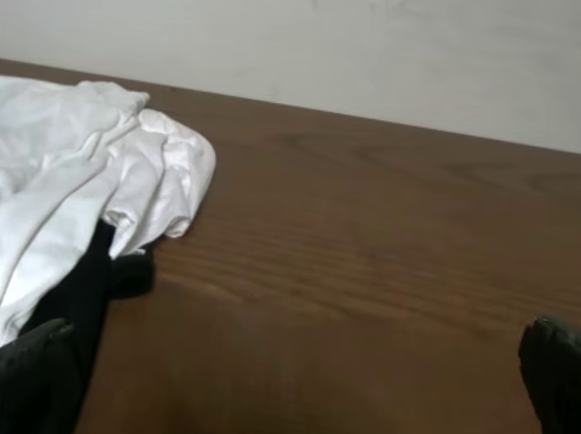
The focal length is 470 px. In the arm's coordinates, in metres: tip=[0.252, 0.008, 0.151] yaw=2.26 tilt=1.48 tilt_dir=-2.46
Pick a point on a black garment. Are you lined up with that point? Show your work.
Black garment: at (93, 284)
Spot straight below the gripper: below the picture
Gap right in the picture ≈ -0.107 m
Gap up in the picture ≈ 0.149 m
Picture right, in the arm's axes = (cos(yaw), sin(yaw)) = (cos(2.26), sin(2.26)) = (-0.636, 0.772)
Picture up, in the arm's axes = (-sin(yaw), cos(yaw)) = (-0.772, -0.636)
Move = gap right × picture right + gap up × picture up = -0.107 × (-0.636, 0.772) + 0.149 × (-0.772, -0.636) = (-0.047, -0.177) m
New position = tip + move = (0.252, 0.008) + (-0.047, -0.177) = (0.205, -0.169) m
Length of the move = √((-0.047)² + (-0.177)²) = 0.183 m
Lined up (within 0.02 m)? 0.183 ≥ 0.02, so no
